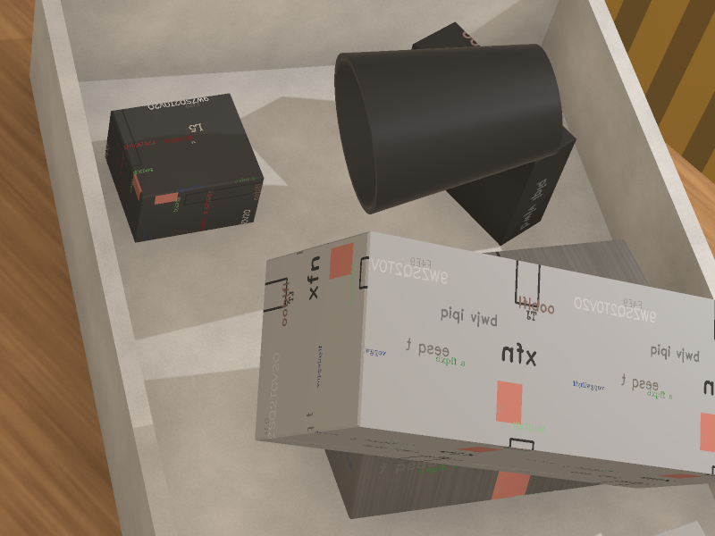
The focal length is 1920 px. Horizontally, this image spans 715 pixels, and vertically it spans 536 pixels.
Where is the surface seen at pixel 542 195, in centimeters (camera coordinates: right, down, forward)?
(9.6, -3.8, 100.2)

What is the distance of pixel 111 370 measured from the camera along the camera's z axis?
34.09 inches

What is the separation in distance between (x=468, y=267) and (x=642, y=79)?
60.6 centimetres

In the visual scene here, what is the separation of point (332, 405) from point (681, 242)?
28.7 centimetres

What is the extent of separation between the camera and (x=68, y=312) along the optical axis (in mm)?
945

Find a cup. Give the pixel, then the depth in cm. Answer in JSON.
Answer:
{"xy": [442, 117], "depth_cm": 90.3}

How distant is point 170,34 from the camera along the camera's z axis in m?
1.015

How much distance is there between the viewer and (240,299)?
0.965 m

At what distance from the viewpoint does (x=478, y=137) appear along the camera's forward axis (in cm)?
91.1

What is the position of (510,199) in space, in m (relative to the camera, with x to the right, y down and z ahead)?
(0.079, -0.035, 0.990)

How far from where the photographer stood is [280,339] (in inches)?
30.59

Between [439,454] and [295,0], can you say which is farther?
[295,0]

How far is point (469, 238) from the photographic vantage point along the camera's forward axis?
1016 millimetres

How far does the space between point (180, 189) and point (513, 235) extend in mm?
184

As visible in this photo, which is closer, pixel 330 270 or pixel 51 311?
pixel 330 270

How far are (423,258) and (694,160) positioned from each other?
627 mm

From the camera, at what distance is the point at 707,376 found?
82.0cm

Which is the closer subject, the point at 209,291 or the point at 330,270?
the point at 330,270
